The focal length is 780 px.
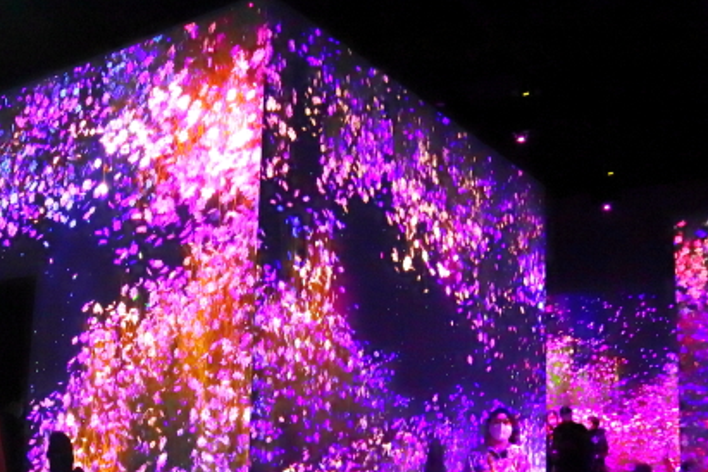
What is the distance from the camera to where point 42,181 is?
511cm

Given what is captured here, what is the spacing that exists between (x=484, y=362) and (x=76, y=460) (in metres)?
3.13

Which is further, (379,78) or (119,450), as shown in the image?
(379,78)

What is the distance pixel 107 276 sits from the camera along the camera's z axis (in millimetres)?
4510

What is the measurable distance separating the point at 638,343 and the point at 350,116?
10.1m

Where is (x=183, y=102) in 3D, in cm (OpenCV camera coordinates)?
(-96, -73, 441)

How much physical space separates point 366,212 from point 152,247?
1.29m

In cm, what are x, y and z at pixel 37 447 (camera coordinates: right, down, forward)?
(-192, 129, 461)

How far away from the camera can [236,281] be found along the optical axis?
387 centimetres

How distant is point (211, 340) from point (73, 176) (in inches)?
66.9

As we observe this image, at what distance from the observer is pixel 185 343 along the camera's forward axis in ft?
13.2

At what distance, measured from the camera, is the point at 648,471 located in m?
12.9

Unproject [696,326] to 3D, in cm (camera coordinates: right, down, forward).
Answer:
(390, 105, 884)

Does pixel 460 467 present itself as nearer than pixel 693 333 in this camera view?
Yes

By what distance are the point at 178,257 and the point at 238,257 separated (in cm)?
46

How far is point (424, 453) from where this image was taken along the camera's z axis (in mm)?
5098

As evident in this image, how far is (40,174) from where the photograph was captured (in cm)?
514

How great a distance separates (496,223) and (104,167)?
3293 millimetres

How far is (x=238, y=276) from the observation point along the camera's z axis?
3.87 meters

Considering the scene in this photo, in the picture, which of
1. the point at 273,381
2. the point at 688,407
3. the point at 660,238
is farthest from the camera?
the point at 660,238

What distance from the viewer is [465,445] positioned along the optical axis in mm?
5593

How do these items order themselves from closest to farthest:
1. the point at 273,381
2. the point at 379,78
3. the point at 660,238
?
the point at 273,381 → the point at 379,78 → the point at 660,238

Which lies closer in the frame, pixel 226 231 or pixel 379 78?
pixel 226 231
